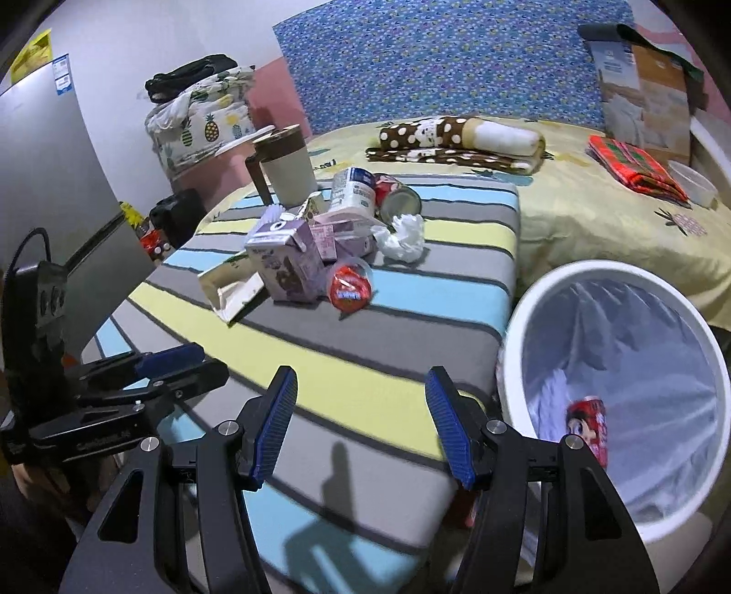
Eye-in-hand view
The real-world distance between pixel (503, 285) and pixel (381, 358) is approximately 4.8 inches.
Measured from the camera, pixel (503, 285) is 8.5 inches away.
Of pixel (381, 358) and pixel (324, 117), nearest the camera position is pixel (381, 358).
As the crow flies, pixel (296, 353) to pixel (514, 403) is 6.4 inches.
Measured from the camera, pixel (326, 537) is 4.4 inches away.
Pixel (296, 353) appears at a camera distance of 8.6 inches.
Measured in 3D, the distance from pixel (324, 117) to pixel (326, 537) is 68.9 inches.
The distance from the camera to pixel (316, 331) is 9.1 inches.
